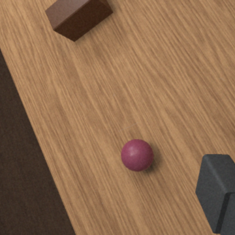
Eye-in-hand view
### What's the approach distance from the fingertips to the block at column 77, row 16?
35.8 cm

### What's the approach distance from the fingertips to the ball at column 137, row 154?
23.2 cm

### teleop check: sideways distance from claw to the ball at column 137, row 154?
6.4 cm to the right

